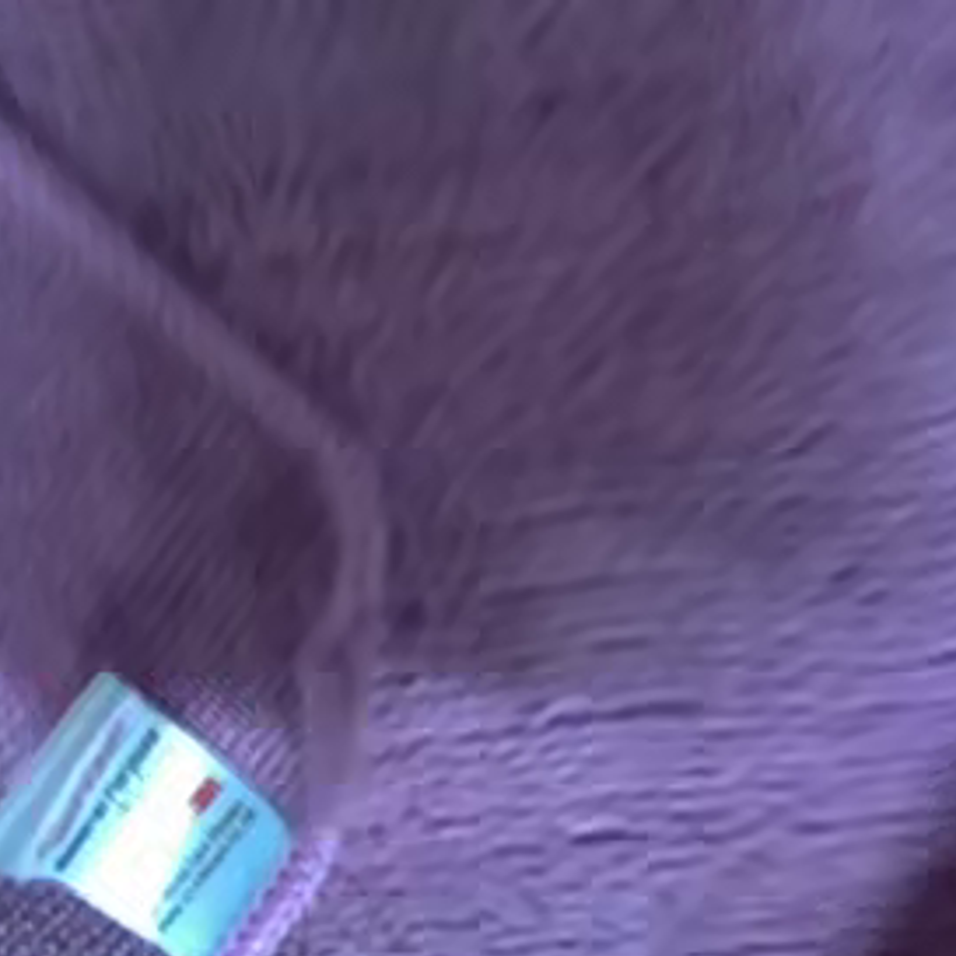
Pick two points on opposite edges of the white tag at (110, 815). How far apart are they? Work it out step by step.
True size ≈ 3.0 cm
Edges: (35, 761), (248, 915)
Size in the image = √((248 − 35)² + (915 − 761)²) = 263 px
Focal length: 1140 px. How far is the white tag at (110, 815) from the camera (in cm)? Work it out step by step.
Depth = focal length × true size / size in the image = 1140 × 3.0 / 263 = 13.0 cm
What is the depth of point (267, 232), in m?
0.115
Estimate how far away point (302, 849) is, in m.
0.131
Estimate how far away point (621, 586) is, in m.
0.123
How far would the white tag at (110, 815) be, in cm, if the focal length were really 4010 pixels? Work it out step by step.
Depth = focal length × true size / size in the image = 4010 × 3.0 / 263 = 45.7 cm
